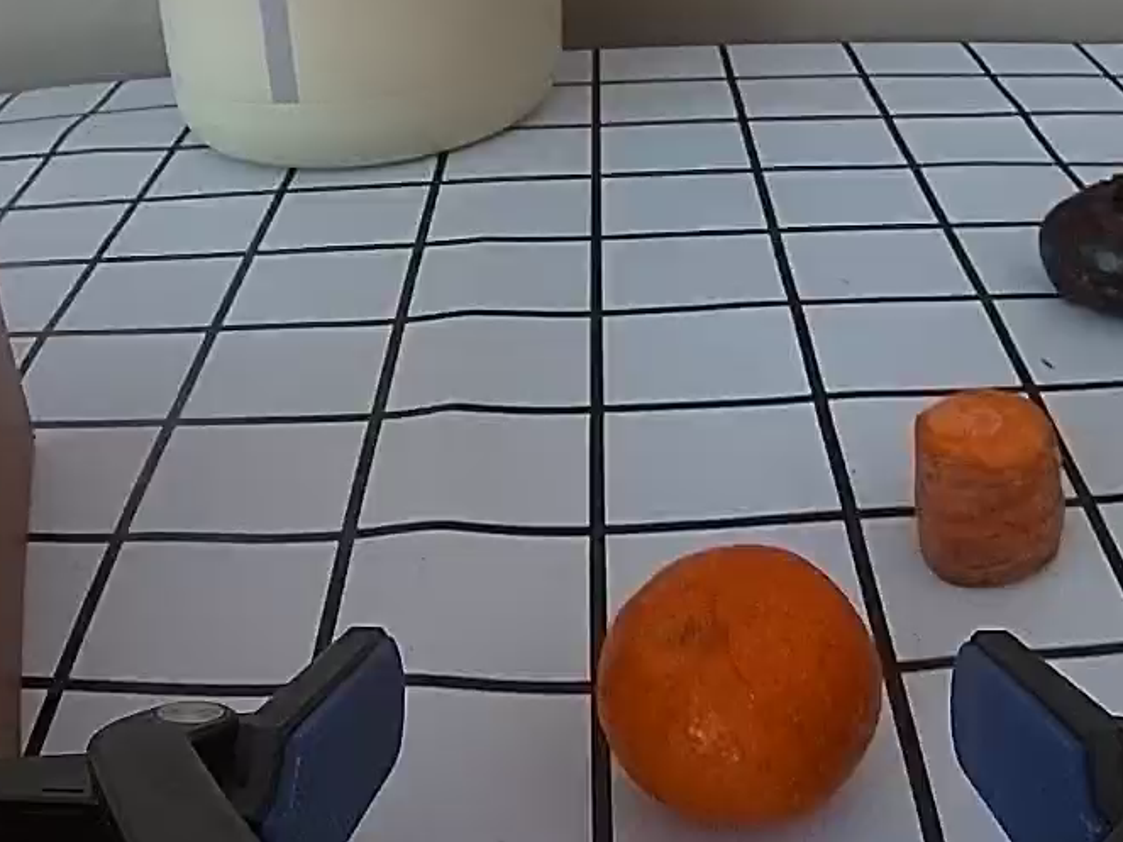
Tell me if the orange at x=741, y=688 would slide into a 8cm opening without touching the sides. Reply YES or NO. YES
